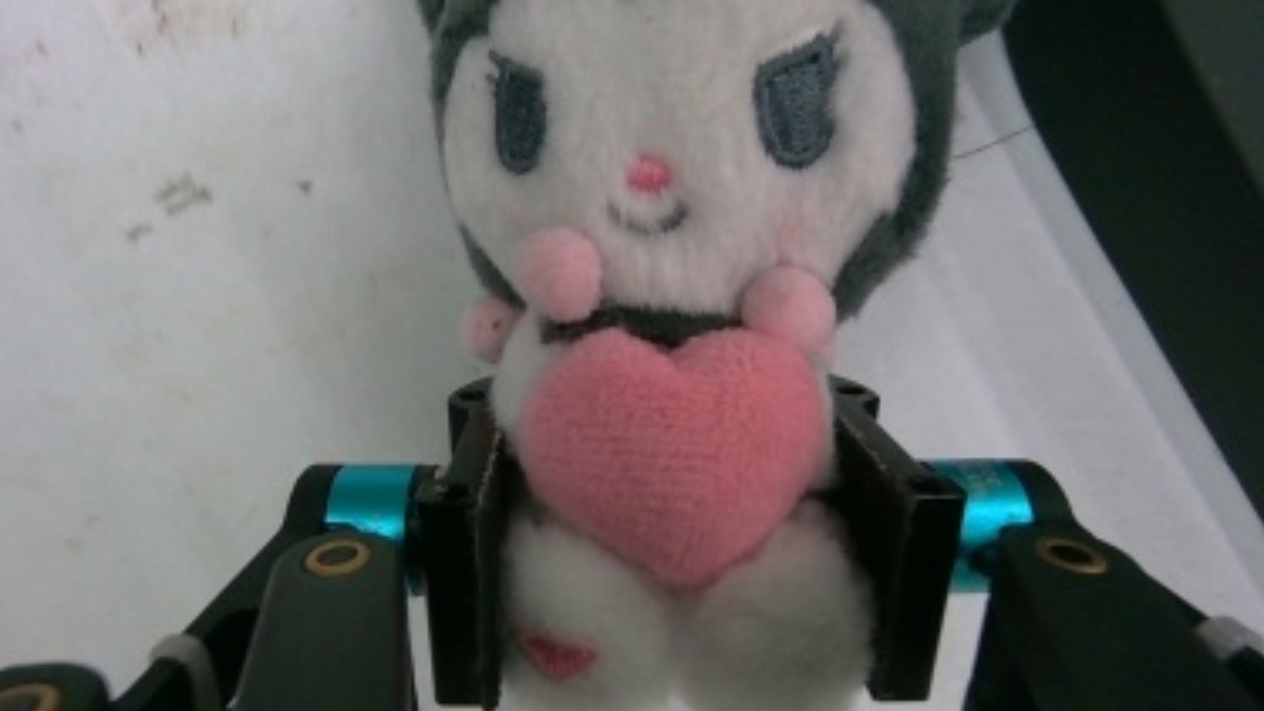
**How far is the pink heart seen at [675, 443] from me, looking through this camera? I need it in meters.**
0.071 meters

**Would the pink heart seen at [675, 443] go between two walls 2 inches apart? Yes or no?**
Yes

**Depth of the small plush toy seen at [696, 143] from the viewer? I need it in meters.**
0.070 meters

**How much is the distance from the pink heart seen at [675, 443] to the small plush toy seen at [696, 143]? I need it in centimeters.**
2.9 centimeters

